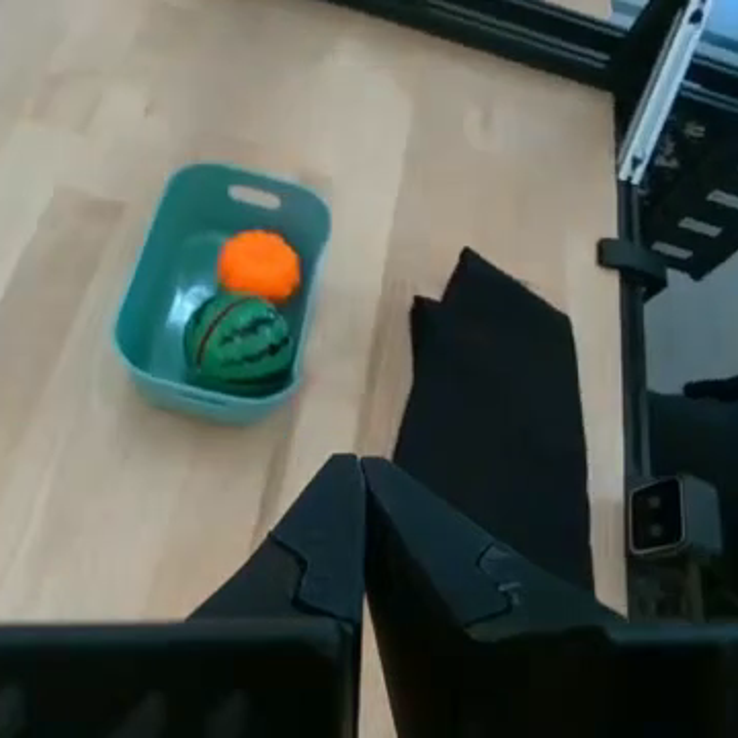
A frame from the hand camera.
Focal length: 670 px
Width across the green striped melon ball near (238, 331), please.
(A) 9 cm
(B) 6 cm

B

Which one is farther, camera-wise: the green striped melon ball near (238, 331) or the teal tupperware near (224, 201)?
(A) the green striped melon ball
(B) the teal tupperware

B

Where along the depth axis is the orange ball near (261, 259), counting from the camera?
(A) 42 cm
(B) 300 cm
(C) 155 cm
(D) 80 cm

A

